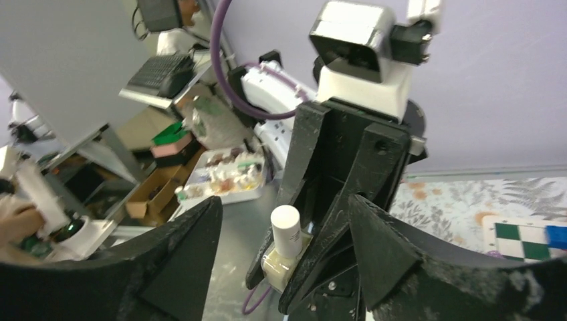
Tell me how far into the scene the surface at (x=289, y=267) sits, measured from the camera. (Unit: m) 0.168
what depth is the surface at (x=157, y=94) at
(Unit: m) 0.726
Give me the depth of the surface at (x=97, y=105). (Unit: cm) 203.7
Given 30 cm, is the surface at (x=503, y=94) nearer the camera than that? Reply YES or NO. NO
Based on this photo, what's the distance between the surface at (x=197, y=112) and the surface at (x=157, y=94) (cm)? 26.7
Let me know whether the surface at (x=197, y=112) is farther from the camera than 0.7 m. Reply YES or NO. YES
